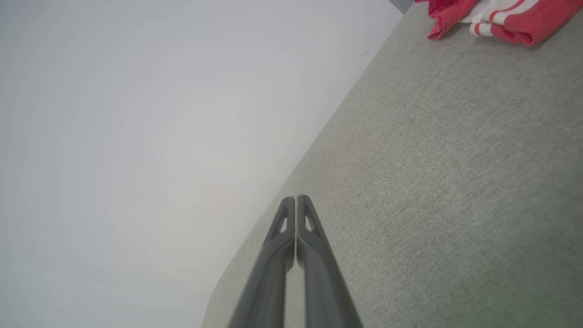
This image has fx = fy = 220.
Which is closest to the camera between the spot at (x=438, y=203) and the spot at (x=355, y=44)?
the spot at (x=438, y=203)

which is nearer, the spot at (x=523, y=221) or the garment located at (x=524, y=23)
the spot at (x=523, y=221)

Distance of the garment located at (x=524, y=23) relative to the spot at (x=306, y=170)?
30.2 centimeters

Find the depth of the spot at (x=406, y=257).
16.6 centimeters

Can you tell how far the spot at (x=306, y=170) is from the camera?
39.2 centimeters

Can you measure the spot at (x=355, y=44) to the spot at (x=412, y=151)?
39.2 centimeters

Give me the depth of the spot at (x=412, y=151).
19.8 centimeters

Say whether the spot at (x=447, y=206) is located less than 10 centimeters from the camera that shot this.
no

